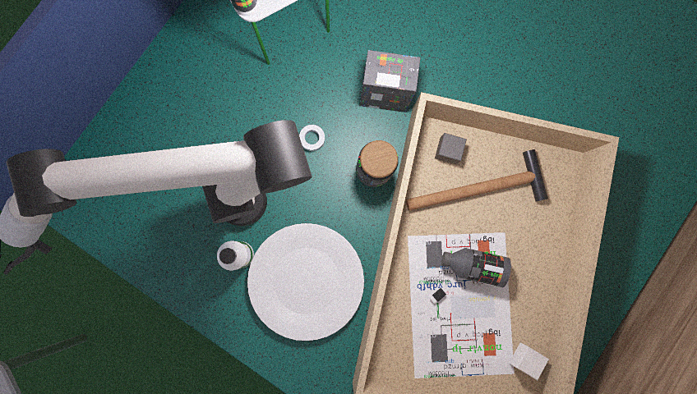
Find the distance between the hammer seen at 489,185 and the cube seen at 528,361. (in millimetres) Use a full sentence.
Answer: distance from the hammer seen at 489,185 to the cube seen at 528,361 is roughly 365 mm
How far off is the spot at 477,323 from whoever took this picture, in millimetres? Use a full sentence.
Answer: Along the camera's viewing axis, the spot at 477,323 is 1108 mm out.
How far off is the spot at 448,137 from whoever took this picture, in millimetres? Use a full sentence.
Answer: The camera is separated from the spot at 448,137 by 1095 mm.
what depth is the hammer seen at 489,185 at
(in millimetres) Use a full sentence.
Answer: From the viewpoint of this photo, the hammer seen at 489,185 is 1111 mm away.
what is distance of the spot at 388,248 to the camera
(in millimetres) Use a full sentence.
Answer: The depth at the spot at 388,248 is 1002 mm.
At what distance from the camera does the cube seen at 528,361 appear, in millimetres? Use a full sentence.
Answer: The distance between the lens and the cube seen at 528,361 is 1055 mm.
